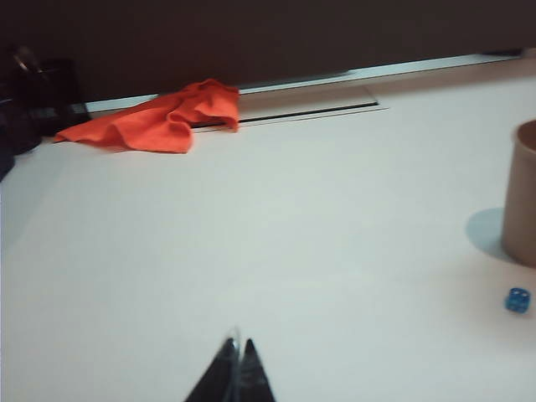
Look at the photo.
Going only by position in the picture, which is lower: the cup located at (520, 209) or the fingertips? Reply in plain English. In the picture, the fingertips appear lower than the cup located at (520, 209).
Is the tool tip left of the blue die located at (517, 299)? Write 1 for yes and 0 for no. 1
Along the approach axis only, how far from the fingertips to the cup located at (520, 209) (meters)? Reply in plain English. For the fingertips to be even with the cup located at (520, 209), the arm must advance 0.170 meters.
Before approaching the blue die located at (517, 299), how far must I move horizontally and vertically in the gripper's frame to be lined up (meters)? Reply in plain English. To center the blue die located at (517, 299) on the tool axis, the gripper moves 0.165 meters right and 0.096 meters down.
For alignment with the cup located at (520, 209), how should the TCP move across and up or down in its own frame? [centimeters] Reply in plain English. The alignment correction needed for the cup located at (520, 209) in the gripper frame is 18.1 centimeters right and 5.6 centimeters down.
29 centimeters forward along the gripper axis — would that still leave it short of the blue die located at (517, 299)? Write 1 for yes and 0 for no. 0
